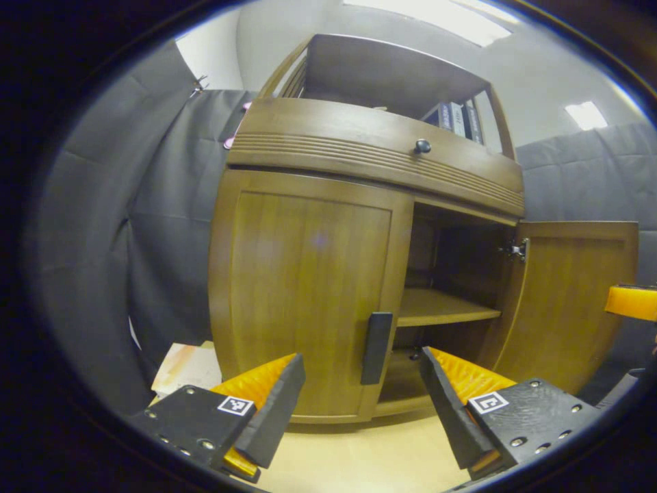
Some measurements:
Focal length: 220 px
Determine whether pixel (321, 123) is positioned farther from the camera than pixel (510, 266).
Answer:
No
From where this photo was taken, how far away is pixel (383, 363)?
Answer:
29.5 cm
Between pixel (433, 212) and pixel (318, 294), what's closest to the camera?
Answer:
Pixel (318, 294)
